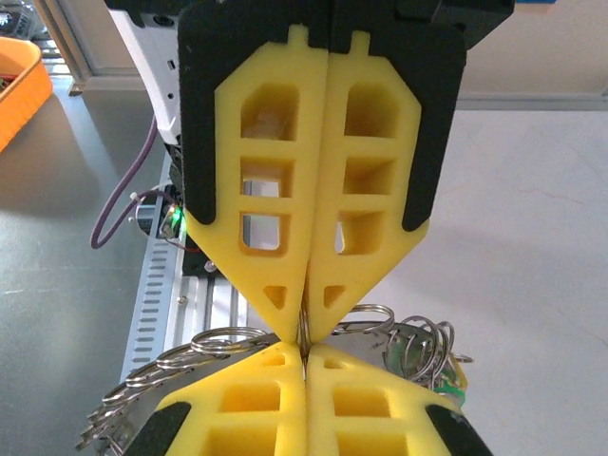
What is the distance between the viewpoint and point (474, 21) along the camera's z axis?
9.5 cm

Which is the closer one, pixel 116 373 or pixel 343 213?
pixel 343 213

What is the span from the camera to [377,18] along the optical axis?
2.69 inches

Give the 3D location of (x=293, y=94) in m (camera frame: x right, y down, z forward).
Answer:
(-0.002, -0.025, 0.071)

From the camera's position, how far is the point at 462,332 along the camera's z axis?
1.395ft

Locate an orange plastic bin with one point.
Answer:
[14, 85]

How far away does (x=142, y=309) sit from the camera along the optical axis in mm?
421

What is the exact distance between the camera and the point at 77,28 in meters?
0.586

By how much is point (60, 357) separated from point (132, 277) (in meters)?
0.108

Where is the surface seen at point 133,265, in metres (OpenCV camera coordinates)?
(-0.204, 0.045, 0.451)

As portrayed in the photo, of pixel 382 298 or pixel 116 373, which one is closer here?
pixel 116 373

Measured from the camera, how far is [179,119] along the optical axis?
352 mm

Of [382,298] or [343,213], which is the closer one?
[343,213]

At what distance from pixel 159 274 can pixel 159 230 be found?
63 mm

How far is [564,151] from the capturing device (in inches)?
23.63

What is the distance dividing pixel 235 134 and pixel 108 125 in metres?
0.601

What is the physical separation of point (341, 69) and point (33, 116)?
0.682 m

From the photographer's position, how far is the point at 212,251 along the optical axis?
0.078 metres
